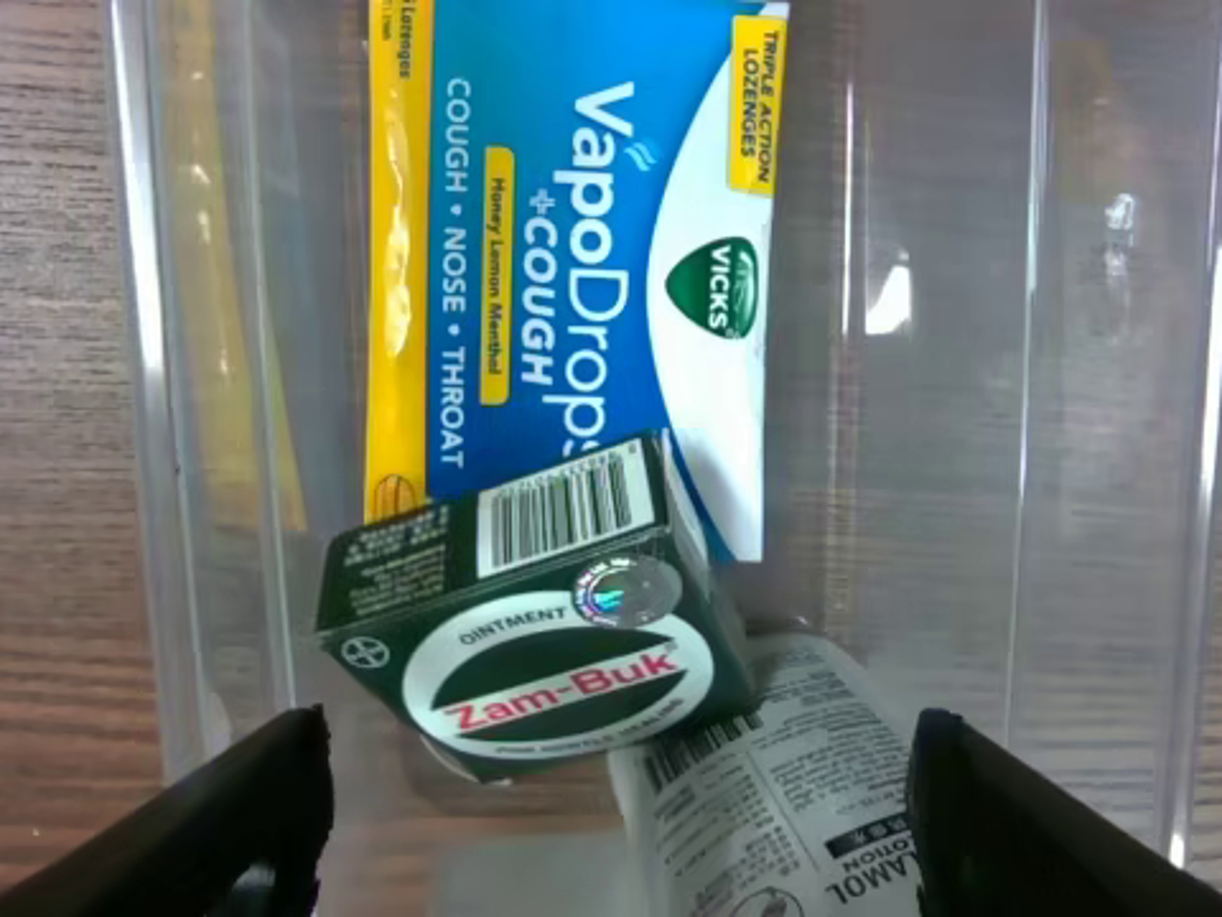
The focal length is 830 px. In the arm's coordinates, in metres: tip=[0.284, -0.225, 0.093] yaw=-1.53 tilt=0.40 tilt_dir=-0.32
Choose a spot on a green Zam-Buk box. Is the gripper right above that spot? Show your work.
Green Zam-Buk box: at (530, 620)
Going straight down, the gripper lands at: (586, 652)
Gap right in the image ~ -0.009 m
Gap up in the image ~ 0.005 m
Image right, in the arm's axes = (cos(yaw), sin(yaw)) = (cos(-1.53), sin(-1.53)) = (0.041, -0.999)
Image up, in the arm's axes = (-sin(yaw), cos(yaw)) = (0.999, 0.041)
Move = gap right * image right + gap up * image up = -0.009 * (0.041, -0.999) + 0.005 * (0.999, 0.041) = (0.005, 0.009) m
Target = tip + move = (0.284, -0.225) + (0.005, 0.009) = (0.289, -0.216) m
Length of the move = sqrt(0.005**2 + 0.009**2) = 0.010 m
Lined up (within 0.02 m)? 0.010 < 0.02, so yes
